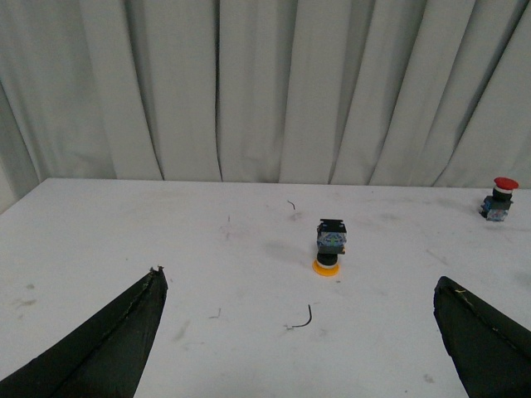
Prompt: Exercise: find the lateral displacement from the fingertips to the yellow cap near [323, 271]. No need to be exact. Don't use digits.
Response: Right seven centimetres

